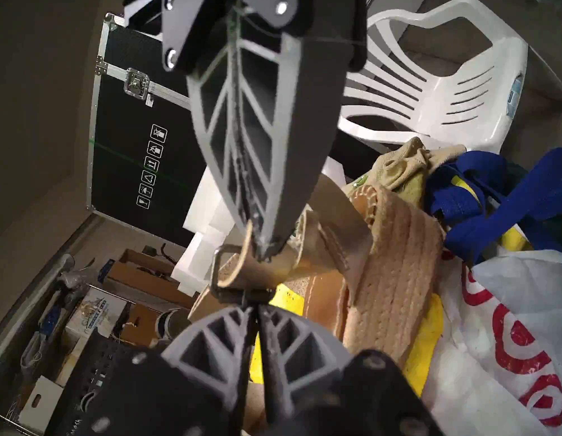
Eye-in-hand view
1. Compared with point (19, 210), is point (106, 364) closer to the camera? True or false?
true
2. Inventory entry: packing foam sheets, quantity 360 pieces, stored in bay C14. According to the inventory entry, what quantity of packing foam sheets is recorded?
The recorded quantity is 360 pieces.
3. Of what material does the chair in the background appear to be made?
The chair appears to be made of moulded plastic.
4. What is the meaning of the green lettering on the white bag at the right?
The lettering is red, not green.
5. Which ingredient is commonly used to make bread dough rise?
Yeast.
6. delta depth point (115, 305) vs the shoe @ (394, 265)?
1.82 m
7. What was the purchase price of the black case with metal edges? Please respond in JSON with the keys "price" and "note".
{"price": null, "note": "The purchase price cannot be determined from the photo."}
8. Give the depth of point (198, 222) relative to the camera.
1.24 m
